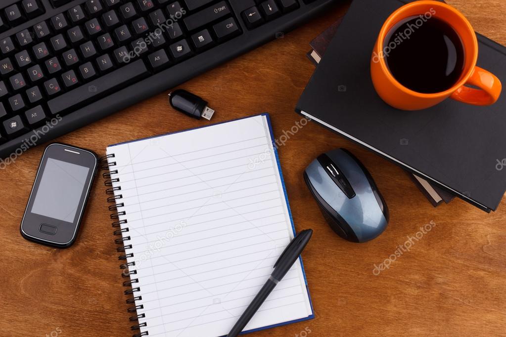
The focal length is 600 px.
Estimate how far from the lens the wireless computer mouse at x=347, y=196 is. (Unit: metres) -> 0.56 metres
Range to the black coffee at x=424, y=54? (Unit: metres) -> 0.50 metres
i need the depth for the keyboard key at x=99, y=87
(Unit: metres) -> 0.58 metres
Is the usb connector at x=190, y=105 less than 0.2 metres out from the lens? -> no
Can you measure the mobile phone at x=59, y=195 to the keyboard key at x=99, y=87? (Unit: metres) -> 0.12 metres
How far away from the viewer does the pen clip at x=288, y=247 sit? (Unit: metres) -> 0.58 metres
